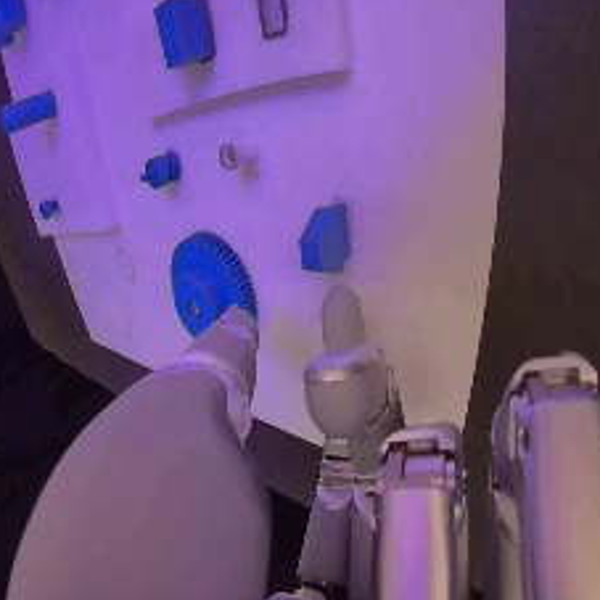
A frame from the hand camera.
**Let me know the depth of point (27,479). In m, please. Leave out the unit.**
0.628

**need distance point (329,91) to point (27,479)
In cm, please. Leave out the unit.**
88.7

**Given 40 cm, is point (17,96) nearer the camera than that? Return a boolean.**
True

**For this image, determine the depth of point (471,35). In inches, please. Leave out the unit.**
4.0

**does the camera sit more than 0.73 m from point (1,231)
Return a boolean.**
False

